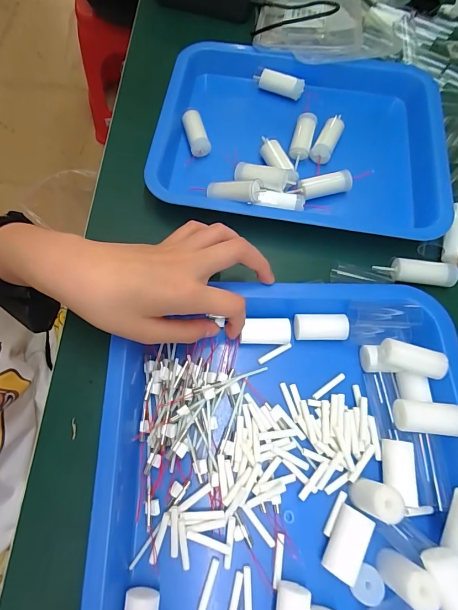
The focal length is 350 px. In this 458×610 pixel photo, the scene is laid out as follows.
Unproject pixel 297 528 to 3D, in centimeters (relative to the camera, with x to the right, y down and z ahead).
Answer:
(4.6, 15.3, 26.3)

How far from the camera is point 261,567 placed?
25.2 cm

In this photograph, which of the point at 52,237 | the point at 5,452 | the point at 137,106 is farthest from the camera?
the point at 137,106

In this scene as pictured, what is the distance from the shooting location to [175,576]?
24.5 cm

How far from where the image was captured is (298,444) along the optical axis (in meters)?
0.277

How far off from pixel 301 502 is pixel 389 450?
0.073 m

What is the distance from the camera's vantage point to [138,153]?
0.733 meters

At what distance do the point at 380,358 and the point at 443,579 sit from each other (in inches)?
5.10

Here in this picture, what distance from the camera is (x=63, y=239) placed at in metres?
0.239

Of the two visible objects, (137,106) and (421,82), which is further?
(137,106)

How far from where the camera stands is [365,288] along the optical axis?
0.978 feet

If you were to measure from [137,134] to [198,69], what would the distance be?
367mm

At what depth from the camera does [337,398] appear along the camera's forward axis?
11.28 inches

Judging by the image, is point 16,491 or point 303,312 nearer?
point 303,312

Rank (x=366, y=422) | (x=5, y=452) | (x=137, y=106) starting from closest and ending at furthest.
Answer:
(x=366, y=422), (x=5, y=452), (x=137, y=106)

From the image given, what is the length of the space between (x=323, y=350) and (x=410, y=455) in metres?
0.090

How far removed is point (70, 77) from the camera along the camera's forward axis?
48.67 inches

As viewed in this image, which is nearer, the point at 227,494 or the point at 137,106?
the point at 227,494

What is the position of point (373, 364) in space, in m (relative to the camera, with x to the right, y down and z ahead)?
(0.110, 0.044, 0.288)

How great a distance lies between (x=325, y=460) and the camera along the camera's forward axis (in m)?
0.274

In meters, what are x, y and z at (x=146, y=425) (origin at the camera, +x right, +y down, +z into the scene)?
(-0.064, 0.090, 0.270)

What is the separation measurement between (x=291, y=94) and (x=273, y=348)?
294 millimetres

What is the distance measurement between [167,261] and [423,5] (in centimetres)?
51.8
